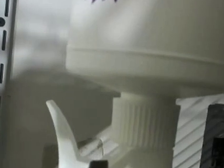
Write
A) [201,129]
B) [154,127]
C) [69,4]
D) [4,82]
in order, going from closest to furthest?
1. [154,127]
2. [4,82]
3. [69,4]
4. [201,129]

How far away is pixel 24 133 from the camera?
412 mm

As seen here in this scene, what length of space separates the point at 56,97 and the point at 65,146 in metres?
0.246

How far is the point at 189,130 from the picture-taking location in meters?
0.544

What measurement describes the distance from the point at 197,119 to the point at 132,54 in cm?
42.4

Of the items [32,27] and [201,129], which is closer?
[32,27]

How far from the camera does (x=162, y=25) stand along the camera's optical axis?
0.144m

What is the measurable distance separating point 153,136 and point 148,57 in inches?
1.69

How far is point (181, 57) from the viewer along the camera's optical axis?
145 millimetres

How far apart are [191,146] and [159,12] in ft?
1.419

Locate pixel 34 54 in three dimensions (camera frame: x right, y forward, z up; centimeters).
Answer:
(-7.9, 41.1, 2.9)

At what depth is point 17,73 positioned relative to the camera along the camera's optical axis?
403mm

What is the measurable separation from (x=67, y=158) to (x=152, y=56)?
2.76 inches

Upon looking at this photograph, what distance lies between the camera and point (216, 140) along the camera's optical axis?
58.6 cm

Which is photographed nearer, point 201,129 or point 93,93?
point 93,93

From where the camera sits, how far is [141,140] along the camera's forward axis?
0.171m

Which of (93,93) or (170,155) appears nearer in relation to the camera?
(170,155)

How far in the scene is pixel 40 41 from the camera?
1.355ft

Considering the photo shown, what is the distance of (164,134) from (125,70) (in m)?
0.042

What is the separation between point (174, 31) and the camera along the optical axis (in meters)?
0.144

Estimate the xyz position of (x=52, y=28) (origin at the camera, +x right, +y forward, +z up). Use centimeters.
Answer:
(-6.2, 41.8, 5.7)

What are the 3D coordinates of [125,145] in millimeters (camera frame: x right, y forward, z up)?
(6, 174, -28)

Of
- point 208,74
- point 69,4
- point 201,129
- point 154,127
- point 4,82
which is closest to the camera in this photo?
point 208,74
